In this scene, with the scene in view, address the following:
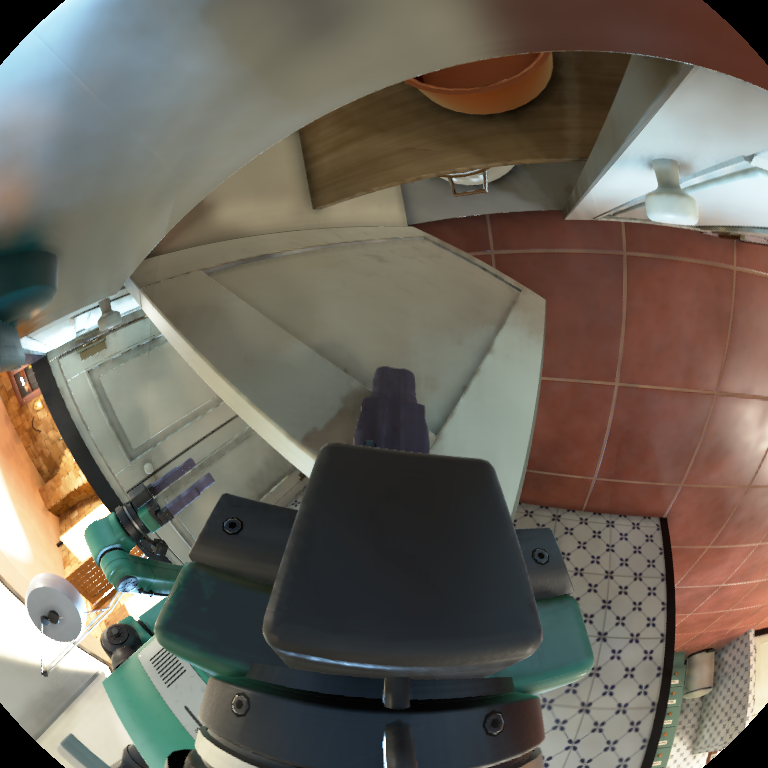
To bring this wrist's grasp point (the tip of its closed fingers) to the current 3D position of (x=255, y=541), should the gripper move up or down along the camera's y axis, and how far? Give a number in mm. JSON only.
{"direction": "down", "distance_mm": 33}

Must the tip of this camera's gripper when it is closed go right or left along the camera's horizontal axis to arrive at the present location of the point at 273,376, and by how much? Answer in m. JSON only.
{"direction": "left", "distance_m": 0.066}

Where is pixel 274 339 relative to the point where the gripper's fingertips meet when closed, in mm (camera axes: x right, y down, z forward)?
(-74, -27, 11)

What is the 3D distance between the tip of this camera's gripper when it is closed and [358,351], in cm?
5.2

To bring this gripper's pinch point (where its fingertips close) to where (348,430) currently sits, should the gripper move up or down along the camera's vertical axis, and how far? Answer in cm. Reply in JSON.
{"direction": "down", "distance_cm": 2.5}

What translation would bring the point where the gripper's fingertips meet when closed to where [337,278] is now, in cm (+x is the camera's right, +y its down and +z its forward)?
(-5.3, -10.6, 12.3)

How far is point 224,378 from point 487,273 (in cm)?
55.2

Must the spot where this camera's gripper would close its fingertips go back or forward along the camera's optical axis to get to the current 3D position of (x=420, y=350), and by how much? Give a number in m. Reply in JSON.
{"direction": "forward", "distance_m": 0.070}

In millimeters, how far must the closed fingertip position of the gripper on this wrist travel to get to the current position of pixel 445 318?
161

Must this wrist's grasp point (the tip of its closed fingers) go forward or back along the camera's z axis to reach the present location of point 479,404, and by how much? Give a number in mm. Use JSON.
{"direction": "forward", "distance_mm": 32}

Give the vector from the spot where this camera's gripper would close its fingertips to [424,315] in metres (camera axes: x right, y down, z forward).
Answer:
(0.035, -0.066, 0.122)

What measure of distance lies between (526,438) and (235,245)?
1.077 ft

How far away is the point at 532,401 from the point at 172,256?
353mm

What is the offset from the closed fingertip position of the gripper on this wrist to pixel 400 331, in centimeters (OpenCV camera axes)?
(0.9, -4.3, 8.2)

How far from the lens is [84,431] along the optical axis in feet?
1.592

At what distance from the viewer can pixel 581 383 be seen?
0.664 metres

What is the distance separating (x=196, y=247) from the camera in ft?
0.806

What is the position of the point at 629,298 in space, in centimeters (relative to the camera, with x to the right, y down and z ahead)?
(56.7, -19.8, 51.3)

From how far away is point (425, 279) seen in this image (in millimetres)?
379

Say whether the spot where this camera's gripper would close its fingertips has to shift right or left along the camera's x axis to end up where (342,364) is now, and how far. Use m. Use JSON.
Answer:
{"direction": "left", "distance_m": 0.032}
